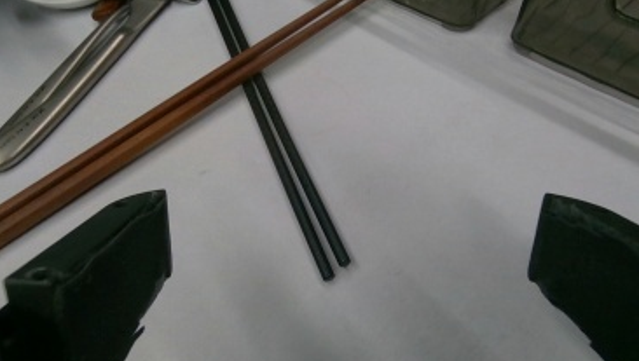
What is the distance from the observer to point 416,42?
0.205 meters

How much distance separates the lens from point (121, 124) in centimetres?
19.1

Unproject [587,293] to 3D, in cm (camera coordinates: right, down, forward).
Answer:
(4.9, 2.1, 7.1)

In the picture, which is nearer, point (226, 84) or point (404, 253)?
point (404, 253)

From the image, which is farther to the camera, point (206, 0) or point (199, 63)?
point (206, 0)

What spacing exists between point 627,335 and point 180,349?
0.117m

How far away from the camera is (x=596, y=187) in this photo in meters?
0.143

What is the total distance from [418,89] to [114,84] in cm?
16.7

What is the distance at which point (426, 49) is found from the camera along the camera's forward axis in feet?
0.659

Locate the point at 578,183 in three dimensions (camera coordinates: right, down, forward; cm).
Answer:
(9.8, 0.1, 14.5)

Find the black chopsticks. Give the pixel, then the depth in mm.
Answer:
(278, 131), 175 mm

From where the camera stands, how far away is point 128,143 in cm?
17.0

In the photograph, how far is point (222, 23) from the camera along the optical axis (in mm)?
230

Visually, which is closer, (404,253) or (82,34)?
(404,253)

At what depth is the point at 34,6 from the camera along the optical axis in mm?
275

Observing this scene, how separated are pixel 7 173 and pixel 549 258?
0.731ft

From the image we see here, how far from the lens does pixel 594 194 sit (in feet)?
0.465

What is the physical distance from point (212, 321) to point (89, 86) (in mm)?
158
